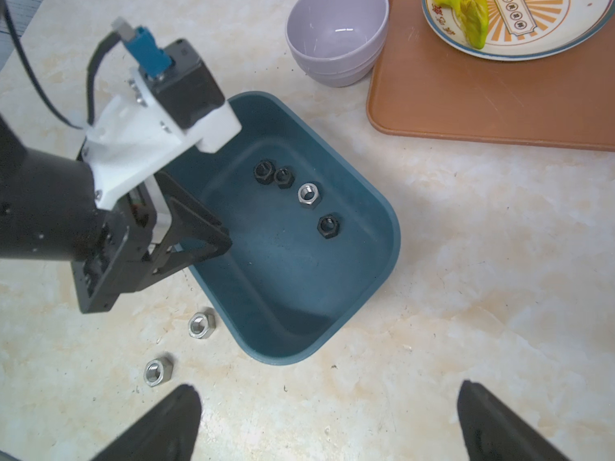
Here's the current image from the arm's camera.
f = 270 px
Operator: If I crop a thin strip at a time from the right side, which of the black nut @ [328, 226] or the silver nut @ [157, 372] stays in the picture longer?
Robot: the silver nut
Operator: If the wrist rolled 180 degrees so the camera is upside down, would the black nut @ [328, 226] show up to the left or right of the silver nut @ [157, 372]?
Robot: left
